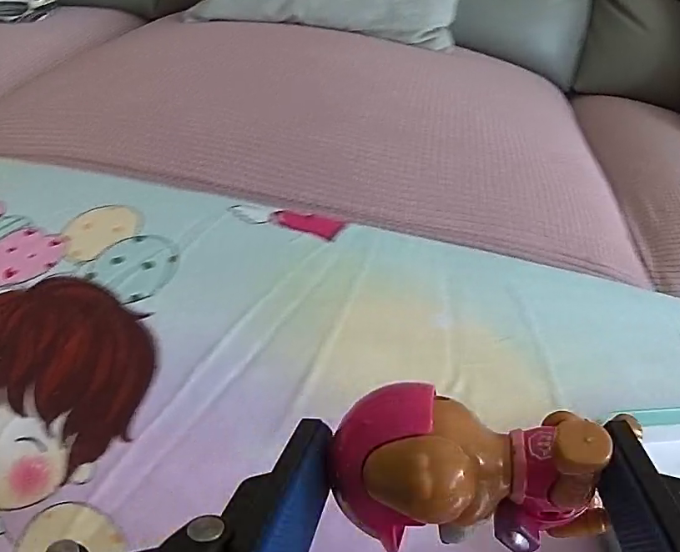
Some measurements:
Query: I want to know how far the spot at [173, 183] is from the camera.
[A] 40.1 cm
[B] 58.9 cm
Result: A
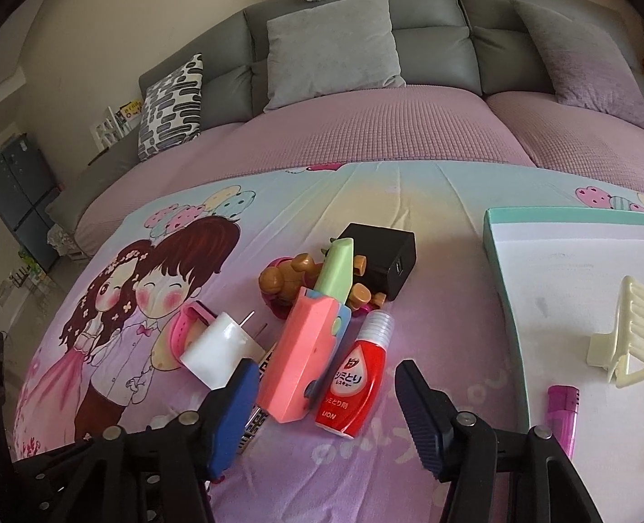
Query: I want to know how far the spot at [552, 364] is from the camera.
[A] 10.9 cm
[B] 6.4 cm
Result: A
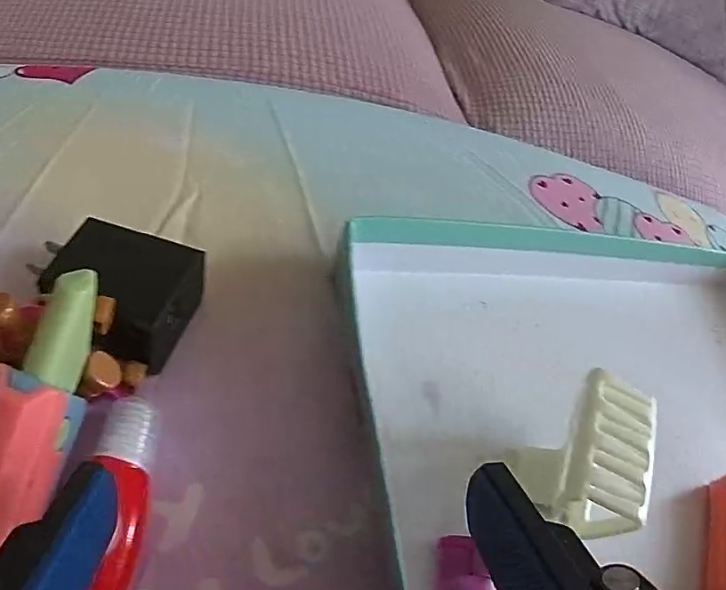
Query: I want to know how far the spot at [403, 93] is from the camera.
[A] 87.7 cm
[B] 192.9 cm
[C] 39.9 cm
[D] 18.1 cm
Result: C
